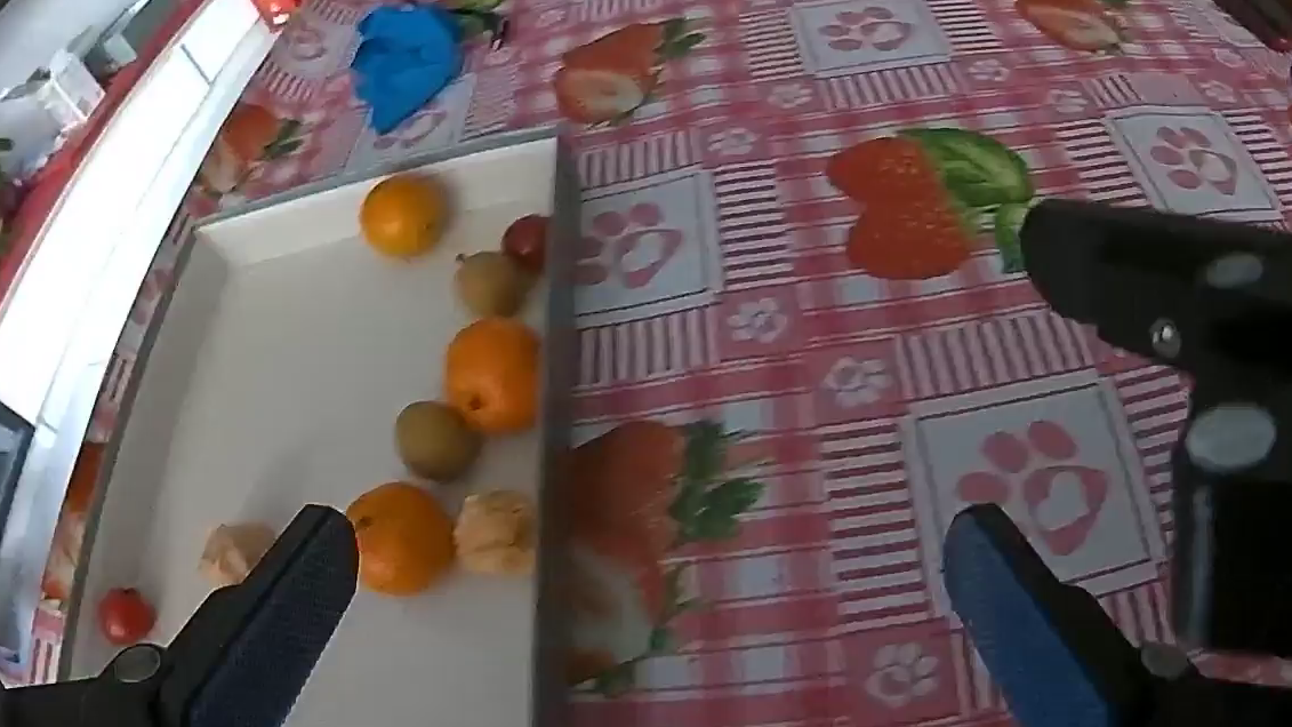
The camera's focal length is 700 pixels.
- Which way would you flick the kiwi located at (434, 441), left or right from the camera's view, to widen its gap to the red fruit located at (123, 612)?
- right
- After a quarter turn clockwise of the image, which of the kiwi or the red fruit located at (123, 612) lies closer to the right edge?
- the kiwi
- If image x increased to the left instead, would the x of the kiwi minus the x of the red fruit located at (123, 612) be negative or positive?
- negative
